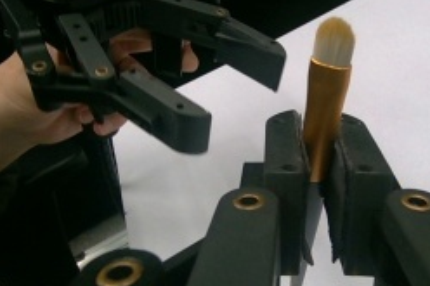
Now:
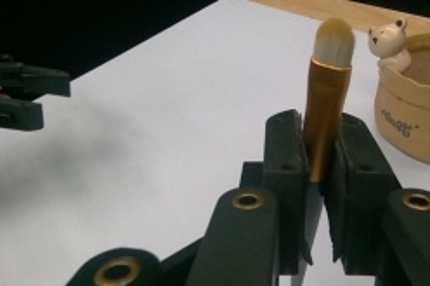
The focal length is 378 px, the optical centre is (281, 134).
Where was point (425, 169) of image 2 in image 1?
out of view
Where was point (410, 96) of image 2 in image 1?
out of view
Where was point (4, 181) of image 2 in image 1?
hidden
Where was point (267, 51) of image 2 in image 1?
out of view
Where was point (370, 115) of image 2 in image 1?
out of view
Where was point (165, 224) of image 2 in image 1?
hidden
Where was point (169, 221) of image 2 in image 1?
hidden
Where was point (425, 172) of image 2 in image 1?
out of view
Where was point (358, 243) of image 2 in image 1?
on the gripper
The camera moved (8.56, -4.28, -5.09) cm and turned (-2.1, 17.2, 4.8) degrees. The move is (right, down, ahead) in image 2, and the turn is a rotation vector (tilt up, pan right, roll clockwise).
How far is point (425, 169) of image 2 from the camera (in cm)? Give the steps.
In image 1: out of view, so can't triangulate
Depth ~ 30.0 cm
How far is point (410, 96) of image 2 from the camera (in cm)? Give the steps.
In image 1: out of view, so can't triangulate
Depth ~ 26.7 cm
